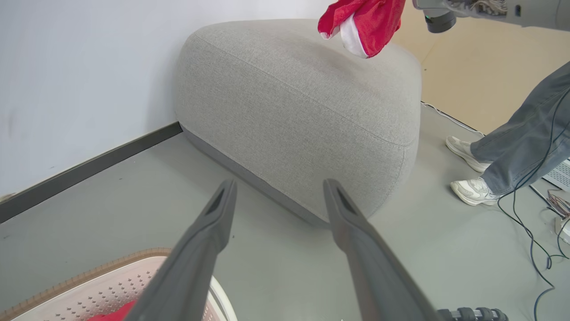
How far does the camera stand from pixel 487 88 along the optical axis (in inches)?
52.65

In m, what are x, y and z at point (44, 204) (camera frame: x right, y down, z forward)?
(-0.490, 0.106, 0.420)

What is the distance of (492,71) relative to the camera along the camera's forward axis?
1285 mm

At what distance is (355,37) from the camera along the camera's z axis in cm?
39.7

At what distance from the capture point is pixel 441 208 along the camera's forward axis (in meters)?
0.817

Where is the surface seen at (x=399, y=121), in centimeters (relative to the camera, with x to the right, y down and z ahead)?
(20.6, -5.8, 38.8)

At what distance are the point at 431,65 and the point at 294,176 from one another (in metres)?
1.517

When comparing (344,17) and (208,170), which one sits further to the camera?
(208,170)

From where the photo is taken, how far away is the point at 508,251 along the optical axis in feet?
2.455

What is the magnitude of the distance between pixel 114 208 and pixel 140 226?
73 millimetres

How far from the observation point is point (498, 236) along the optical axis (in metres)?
0.793

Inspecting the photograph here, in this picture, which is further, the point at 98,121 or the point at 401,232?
the point at 401,232

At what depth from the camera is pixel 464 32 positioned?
126.1cm

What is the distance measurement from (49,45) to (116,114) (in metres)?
0.185

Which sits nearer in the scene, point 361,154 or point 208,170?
point 361,154

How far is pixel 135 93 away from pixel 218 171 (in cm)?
27.6

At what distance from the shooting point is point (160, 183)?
54.0 centimetres

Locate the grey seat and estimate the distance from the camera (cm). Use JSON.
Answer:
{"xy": [293, 107], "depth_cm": 39.1}
